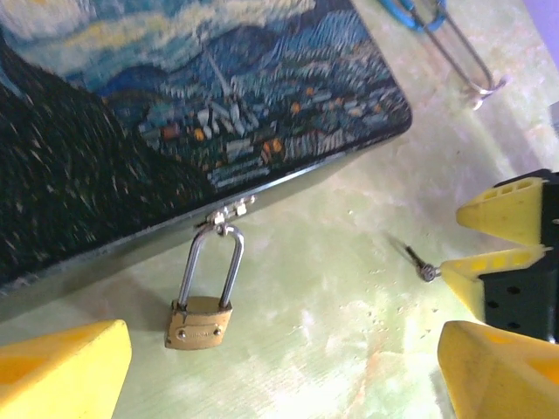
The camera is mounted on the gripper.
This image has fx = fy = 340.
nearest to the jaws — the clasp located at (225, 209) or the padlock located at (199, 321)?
clasp
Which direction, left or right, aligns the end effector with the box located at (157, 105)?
left
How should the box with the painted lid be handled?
Hold it steady by its sides and avoid scraping the painted lid.
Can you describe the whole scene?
A box with a swirling blue night-sky painting on its lid sits on a pale, greenish mottled surface, with a long-shackled brass padlock at its front edge. A small metal object that looks like a key is held near a black and yellow gripper on the right. Something with blue loops and metal arms lies near the top right.
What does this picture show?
A robot gripper with yellow fingers is over a pale surface near a box with a painted lid, a brass padlock and a small key-like object.
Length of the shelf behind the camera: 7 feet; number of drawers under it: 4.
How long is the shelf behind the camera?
The shelf behind the camera is 7 feet long.
